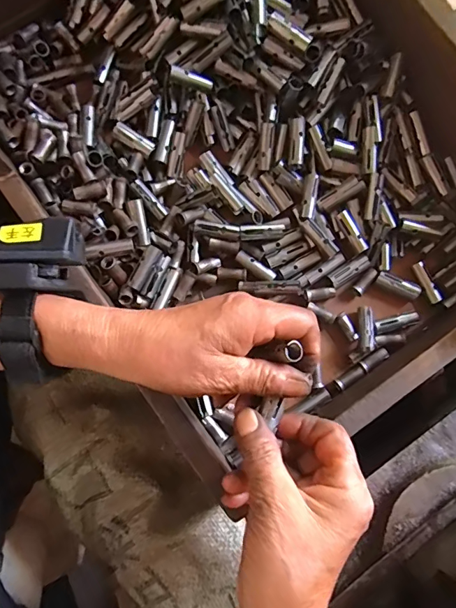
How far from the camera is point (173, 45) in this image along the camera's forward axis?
36.2cm

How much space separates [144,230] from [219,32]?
6.61 inches

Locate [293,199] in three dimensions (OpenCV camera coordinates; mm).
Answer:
(56, -88, 367)

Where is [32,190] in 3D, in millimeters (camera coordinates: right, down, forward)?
(-154, -89, 342)

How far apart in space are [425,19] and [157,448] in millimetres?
385

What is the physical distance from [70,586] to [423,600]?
45.5 cm

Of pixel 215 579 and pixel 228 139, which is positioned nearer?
pixel 215 579

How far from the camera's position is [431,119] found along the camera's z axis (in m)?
0.35

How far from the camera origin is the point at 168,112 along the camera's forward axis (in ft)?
1.21

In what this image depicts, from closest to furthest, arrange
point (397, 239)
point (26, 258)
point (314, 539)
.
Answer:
point (314, 539) → point (26, 258) → point (397, 239)

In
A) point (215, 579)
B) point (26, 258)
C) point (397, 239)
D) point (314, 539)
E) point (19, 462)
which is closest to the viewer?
point (314, 539)

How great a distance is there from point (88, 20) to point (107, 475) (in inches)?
15.08

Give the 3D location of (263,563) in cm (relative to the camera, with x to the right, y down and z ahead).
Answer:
(1.8, 13.2, 21.7)

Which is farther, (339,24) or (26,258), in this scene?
(339,24)

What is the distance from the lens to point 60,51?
0.38 m

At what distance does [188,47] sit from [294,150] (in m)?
0.13

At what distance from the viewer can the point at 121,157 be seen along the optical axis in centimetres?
36.3

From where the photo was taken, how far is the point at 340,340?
0.36 meters

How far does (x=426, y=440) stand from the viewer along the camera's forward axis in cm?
32.4

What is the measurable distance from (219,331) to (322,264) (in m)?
0.15

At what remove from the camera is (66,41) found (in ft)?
1.24

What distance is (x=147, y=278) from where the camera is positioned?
0.34m

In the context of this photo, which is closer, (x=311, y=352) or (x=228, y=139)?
(x=311, y=352)
